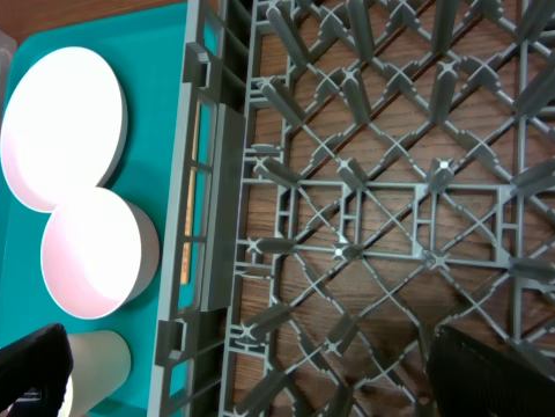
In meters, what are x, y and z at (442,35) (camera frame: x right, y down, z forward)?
(0.113, -0.120, 0.267)

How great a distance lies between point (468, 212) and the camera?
0.269 metres

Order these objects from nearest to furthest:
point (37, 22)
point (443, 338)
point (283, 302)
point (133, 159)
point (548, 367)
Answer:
point (443, 338) < point (548, 367) < point (283, 302) < point (133, 159) < point (37, 22)

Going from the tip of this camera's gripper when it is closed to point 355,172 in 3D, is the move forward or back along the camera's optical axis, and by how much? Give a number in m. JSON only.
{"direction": "forward", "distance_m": 0.152}

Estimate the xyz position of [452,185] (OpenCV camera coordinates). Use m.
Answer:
(0.123, -0.016, 0.274)

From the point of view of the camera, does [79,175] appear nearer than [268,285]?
No

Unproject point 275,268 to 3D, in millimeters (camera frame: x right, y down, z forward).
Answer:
(-2, 48, 306)

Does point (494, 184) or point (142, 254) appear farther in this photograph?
point (142, 254)

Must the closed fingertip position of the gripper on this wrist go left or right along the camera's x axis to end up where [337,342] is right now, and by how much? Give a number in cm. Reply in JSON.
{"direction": "right", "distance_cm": 4.0}

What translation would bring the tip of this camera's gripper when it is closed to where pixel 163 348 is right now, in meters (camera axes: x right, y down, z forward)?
(-0.068, 0.058, 0.149)

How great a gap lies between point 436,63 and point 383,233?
134 millimetres

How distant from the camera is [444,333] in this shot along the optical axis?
9.3cm

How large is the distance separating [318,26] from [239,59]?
0.238 feet

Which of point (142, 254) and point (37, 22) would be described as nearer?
point (142, 254)

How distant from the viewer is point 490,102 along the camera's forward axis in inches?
10.87

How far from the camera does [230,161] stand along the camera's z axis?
0.991 feet

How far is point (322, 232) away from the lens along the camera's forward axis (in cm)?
30.5

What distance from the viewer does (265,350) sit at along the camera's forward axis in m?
0.300

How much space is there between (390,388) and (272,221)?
15.3cm

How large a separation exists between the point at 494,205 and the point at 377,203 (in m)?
0.076

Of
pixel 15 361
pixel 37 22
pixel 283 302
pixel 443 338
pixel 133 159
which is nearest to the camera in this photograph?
pixel 15 361

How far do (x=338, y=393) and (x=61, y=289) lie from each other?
0.868 feet

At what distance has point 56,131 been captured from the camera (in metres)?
0.415

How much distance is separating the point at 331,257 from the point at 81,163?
0.288 m

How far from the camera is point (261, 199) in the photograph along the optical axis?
325mm

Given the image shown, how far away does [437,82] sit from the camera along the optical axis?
22.6 cm

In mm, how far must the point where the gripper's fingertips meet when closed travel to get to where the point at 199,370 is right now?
217
